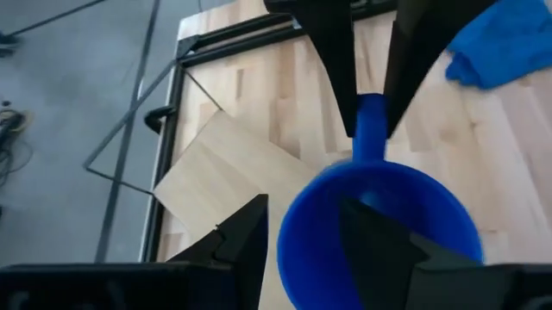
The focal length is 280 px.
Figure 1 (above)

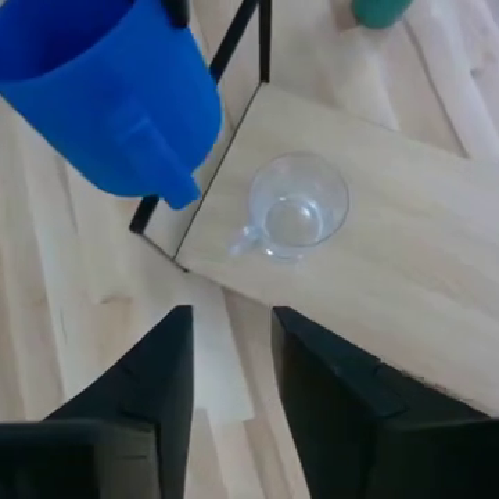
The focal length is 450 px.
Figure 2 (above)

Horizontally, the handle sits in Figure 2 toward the left.
